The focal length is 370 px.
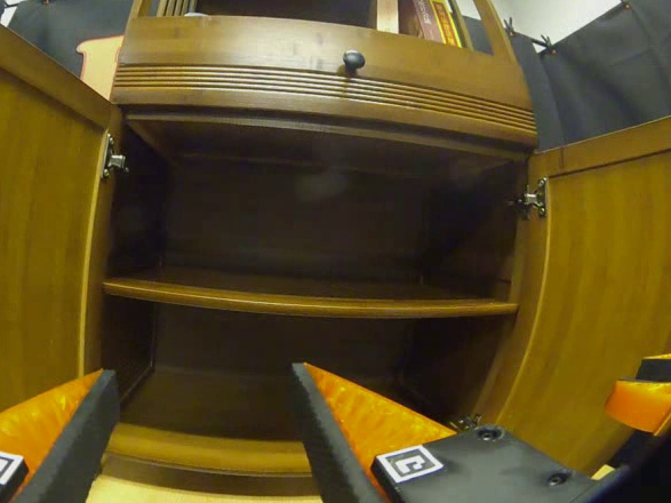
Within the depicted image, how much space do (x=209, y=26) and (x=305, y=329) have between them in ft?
2.107

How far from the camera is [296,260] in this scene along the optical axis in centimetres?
72.9

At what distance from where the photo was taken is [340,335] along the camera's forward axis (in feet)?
2.569

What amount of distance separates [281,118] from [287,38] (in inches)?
4.57

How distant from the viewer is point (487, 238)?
21.39 inches

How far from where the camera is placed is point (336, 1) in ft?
2.346

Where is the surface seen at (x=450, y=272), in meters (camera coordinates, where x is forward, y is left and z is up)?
(0.662, -0.219, -0.048)

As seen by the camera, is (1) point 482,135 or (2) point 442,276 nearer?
(1) point 482,135

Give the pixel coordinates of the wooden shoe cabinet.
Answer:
(324,82)

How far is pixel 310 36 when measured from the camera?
0.356m

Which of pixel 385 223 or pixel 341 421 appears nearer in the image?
pixel 341 421

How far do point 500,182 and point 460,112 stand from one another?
15.9 cm

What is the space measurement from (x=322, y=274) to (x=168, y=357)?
1.210 feet

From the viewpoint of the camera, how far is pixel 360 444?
0.357ft

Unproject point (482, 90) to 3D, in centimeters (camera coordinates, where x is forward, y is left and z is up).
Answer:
(40.9, -21.1, 21.5)

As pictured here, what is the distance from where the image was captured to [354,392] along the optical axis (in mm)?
142

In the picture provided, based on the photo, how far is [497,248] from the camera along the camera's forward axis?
1.689 ft

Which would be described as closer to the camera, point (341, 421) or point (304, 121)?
point (341, 421)
